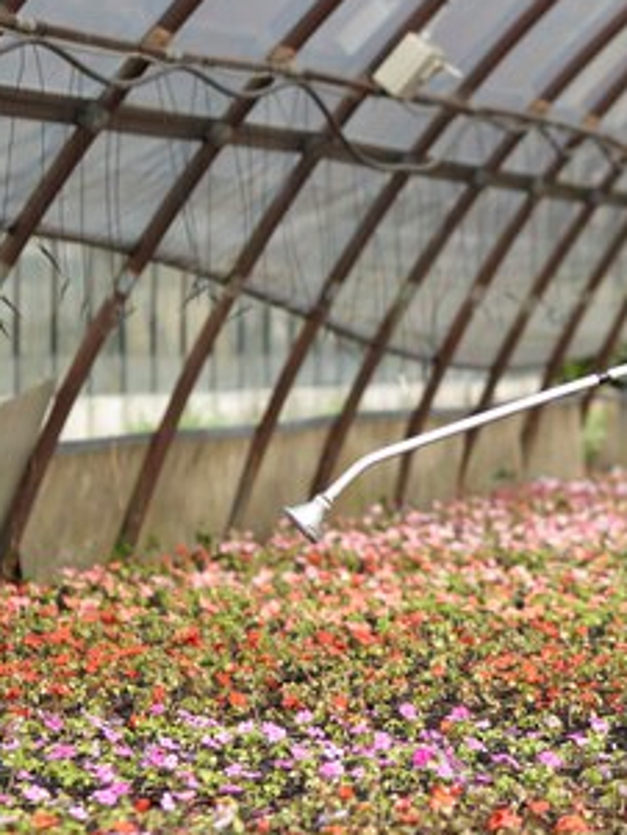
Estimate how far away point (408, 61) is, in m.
10.37
